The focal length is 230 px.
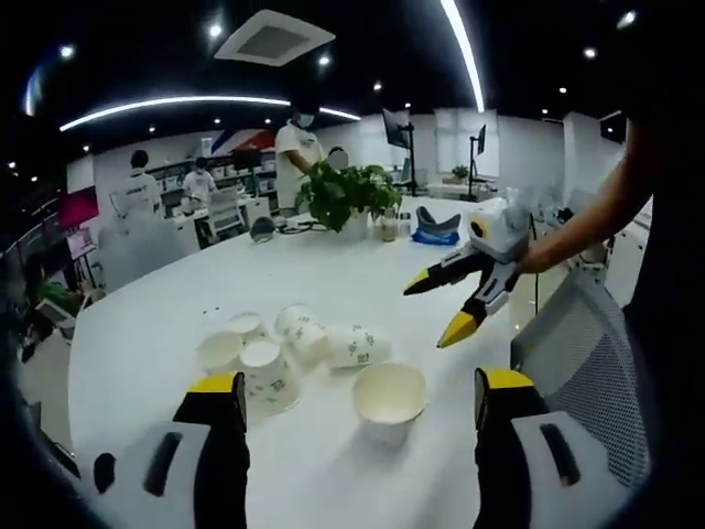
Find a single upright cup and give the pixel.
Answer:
(388,399)

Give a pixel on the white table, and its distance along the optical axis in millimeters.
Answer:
(165, 320), 427 millimeters

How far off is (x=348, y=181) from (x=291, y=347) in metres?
0.602

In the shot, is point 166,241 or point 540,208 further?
point 540,208

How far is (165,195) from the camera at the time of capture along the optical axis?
3384mm

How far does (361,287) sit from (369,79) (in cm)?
474.4

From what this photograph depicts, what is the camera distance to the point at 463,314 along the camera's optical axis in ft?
0.784

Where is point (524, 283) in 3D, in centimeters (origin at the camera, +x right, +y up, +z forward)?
(179.7, -21.5, 203.2)

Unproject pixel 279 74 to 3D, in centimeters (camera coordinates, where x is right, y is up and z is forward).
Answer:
(-134.3, 323.7, 283.1)

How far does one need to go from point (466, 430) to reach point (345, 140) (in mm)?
6816

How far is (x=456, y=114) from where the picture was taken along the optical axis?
451.3cm

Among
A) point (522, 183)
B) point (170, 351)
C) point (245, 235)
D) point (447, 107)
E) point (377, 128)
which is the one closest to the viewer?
point (170, 351)

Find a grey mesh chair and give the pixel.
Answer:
[584,353]

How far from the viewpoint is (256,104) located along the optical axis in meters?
3.998

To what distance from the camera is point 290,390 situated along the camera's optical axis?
258 millimetres

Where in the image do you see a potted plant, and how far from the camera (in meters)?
(347, 196), 0.773 meters

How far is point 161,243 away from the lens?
30.48 inches

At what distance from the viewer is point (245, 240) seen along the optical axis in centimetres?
102.7

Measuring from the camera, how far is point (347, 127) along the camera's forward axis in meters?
5.767

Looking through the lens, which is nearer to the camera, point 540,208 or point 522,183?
point 540,208

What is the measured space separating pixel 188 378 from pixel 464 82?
5.357m
